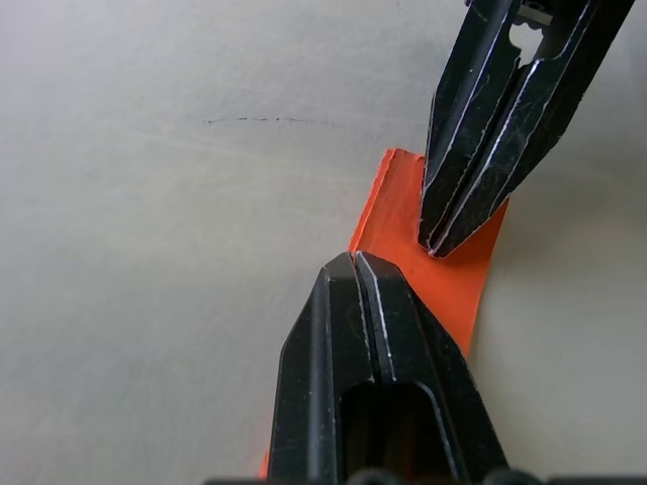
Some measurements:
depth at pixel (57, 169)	0.122 m
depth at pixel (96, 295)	0.104 m
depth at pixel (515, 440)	0.093 m
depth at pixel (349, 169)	0.125 m
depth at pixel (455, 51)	0.094 m
